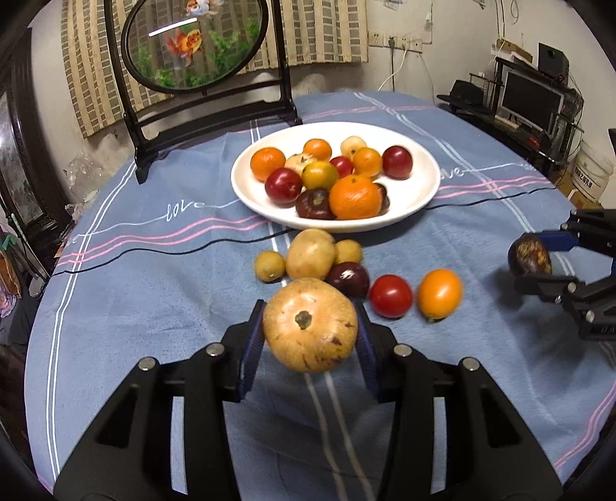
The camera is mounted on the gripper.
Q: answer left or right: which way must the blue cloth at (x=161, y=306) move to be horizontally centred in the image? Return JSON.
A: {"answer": "right"}
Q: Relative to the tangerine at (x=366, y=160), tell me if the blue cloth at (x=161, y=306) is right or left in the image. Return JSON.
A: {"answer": "left"}
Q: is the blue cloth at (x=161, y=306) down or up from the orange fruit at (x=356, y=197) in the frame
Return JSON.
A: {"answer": "down"}
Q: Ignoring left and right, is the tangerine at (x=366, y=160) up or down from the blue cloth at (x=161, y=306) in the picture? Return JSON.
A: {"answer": "up"}
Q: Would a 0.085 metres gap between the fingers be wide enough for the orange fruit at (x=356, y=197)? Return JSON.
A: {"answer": true}
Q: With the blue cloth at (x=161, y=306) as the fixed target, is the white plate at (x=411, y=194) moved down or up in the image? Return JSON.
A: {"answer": "down"}
